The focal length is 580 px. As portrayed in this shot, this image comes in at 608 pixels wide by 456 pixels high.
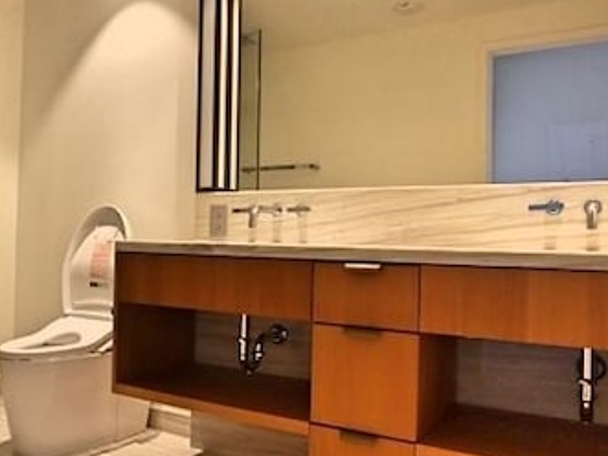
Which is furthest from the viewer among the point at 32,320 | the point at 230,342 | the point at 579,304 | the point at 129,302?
the point at 32,320

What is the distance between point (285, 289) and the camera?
1.59 metres

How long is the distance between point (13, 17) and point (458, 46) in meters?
2.30

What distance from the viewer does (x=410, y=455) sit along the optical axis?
142cm

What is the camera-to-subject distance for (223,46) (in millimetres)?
2362

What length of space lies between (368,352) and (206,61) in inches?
58.0

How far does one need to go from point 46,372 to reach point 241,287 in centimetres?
90

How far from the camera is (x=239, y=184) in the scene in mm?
2348

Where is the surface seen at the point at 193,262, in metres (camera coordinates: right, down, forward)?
(-0.34, 0.10, 1.73)

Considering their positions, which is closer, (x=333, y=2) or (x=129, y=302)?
(x=129, y=302)

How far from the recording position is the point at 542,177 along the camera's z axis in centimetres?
188

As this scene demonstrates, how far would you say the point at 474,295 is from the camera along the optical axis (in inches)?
54.2

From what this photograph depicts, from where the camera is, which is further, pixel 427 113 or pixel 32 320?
pixel 32 320

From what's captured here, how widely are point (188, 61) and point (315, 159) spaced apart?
2.44ft

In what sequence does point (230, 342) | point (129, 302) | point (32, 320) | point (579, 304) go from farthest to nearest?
1. point (32, 320)
2. point (230, 342)
3. point (129, 302)
4. point (579, 304)

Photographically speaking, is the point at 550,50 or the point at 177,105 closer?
the point at 550,50

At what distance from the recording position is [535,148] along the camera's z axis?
1.92 meters

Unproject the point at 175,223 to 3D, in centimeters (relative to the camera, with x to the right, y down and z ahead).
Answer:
(-56, -2, 244)

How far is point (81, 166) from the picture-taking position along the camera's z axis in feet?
8.87

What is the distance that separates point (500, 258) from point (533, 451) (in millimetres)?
479

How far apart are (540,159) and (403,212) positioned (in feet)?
1.43

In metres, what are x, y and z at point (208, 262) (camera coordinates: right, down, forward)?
(-0.29, 0.10, 1.70)

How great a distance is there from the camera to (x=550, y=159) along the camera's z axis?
74.3 inches
